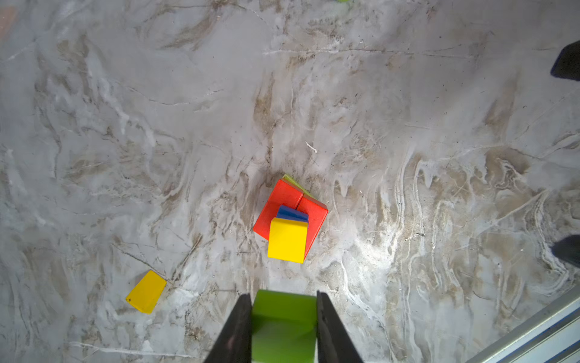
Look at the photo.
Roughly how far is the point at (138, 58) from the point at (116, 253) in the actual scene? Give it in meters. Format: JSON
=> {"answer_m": 0.251}
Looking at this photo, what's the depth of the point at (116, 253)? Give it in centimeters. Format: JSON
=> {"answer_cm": 29.5}
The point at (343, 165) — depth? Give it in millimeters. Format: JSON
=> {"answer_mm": 243}
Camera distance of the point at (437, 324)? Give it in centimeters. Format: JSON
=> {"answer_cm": 24.8}
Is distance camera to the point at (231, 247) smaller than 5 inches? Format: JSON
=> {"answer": false}
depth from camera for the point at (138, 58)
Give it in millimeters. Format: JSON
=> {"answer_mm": 262}
